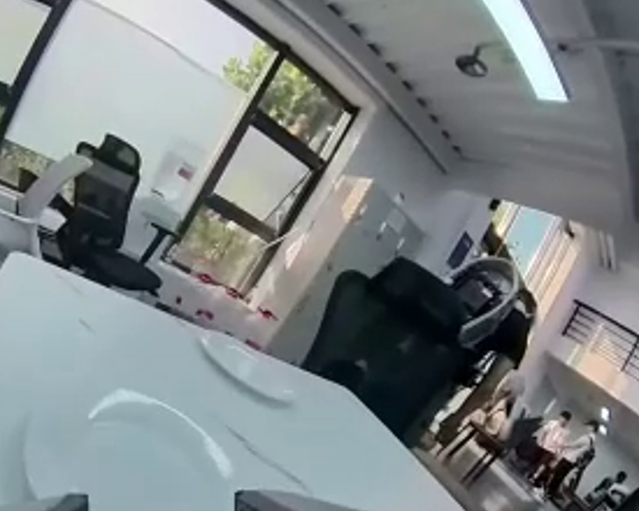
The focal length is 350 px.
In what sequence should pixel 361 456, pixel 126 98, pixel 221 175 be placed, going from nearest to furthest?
1. pixel 361 456
2. pixel 126 98
3. pixel 221 175

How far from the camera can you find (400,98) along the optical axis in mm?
3474

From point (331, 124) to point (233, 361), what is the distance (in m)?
3.469

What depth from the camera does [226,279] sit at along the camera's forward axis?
10.920 ft

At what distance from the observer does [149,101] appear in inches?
99.66

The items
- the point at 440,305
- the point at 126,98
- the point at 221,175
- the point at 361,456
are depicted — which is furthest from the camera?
the point at 221,175

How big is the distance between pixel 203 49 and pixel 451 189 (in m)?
2.900

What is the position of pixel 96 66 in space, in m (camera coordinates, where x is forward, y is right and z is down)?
(2.228, -1.522, -1.546)

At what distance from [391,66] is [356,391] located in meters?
3.037

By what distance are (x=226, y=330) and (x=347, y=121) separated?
7.684ft

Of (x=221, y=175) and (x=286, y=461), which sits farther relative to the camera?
(x=221, y=175)

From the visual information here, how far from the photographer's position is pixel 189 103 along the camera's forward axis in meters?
2.727

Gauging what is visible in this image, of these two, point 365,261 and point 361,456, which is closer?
point 361,456

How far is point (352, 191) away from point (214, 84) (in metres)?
1.435

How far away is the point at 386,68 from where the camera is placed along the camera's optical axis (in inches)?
129.63

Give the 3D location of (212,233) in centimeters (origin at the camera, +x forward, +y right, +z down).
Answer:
(311.9, -93.0, -21.8)

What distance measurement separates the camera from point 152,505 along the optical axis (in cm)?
15.1

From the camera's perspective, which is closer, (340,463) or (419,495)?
(340,463)

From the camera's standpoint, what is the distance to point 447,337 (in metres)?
1.247

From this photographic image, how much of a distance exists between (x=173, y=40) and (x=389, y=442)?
3080 mm

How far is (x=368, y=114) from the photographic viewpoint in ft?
11.552

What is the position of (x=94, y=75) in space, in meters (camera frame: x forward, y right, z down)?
(2.232, -1.548, -1.474)

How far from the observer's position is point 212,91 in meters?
2.824
